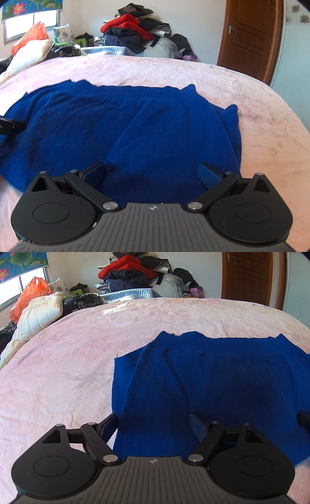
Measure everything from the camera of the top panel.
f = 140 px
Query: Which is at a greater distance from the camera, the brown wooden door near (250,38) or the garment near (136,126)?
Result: The brown wooden door is further away.
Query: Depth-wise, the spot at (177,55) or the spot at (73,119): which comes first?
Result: The spot at (73,119) is nearer the lens.
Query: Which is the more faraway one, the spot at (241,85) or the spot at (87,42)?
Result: The spot at (87,42) is further away.
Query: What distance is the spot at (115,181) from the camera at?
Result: About 12.6 cm from the camera.
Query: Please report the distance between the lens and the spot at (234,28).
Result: The camera is 145.8 cm from the spot at (234,28).
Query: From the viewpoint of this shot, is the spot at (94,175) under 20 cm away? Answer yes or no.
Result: yes
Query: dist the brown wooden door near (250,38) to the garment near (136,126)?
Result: Close to 234.1 cm.
